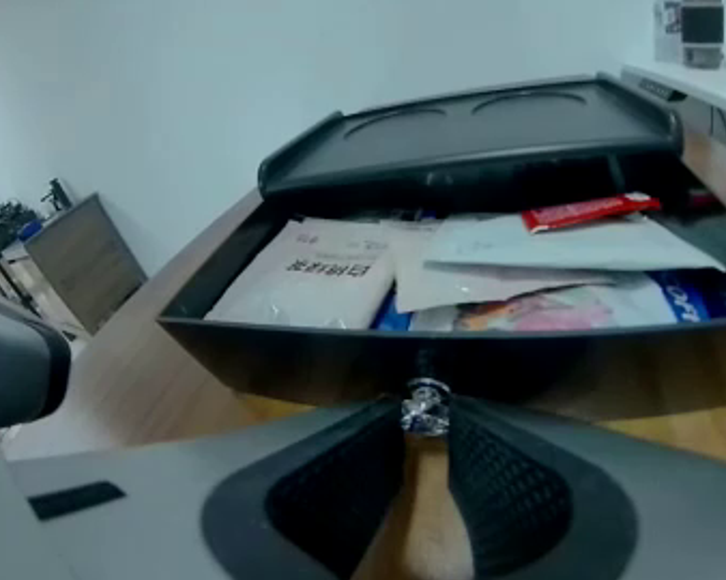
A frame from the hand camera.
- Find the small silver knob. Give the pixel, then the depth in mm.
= (x=424, y=409), 108 mm
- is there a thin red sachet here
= yes
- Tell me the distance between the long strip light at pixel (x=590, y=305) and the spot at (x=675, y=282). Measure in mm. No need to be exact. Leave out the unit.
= not found
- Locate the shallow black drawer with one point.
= (x=634, y=357)
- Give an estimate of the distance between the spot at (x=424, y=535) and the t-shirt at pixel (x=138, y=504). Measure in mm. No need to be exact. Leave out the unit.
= not visible
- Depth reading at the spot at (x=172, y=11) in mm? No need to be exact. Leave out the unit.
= 746
